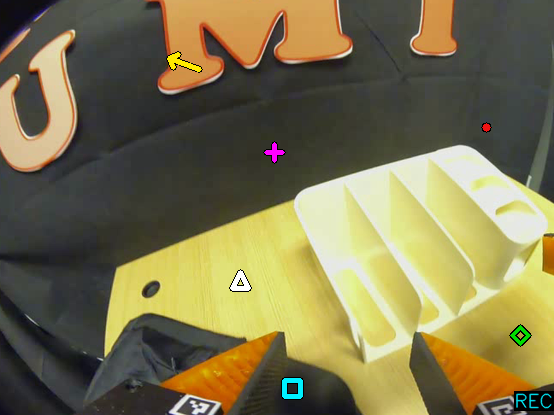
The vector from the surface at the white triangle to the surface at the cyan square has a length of 282 millimeters.
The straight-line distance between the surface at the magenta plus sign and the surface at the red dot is 580 millimeters.
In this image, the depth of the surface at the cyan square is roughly 295 millimeters.
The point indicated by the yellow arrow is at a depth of 401 millimeters.
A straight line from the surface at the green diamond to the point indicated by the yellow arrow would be 802 millimeters long.
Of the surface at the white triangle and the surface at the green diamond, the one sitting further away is the surface at the white triangle.
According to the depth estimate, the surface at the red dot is 565 millimeters from the camera.
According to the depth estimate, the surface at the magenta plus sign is 620 millimeters from the camera.
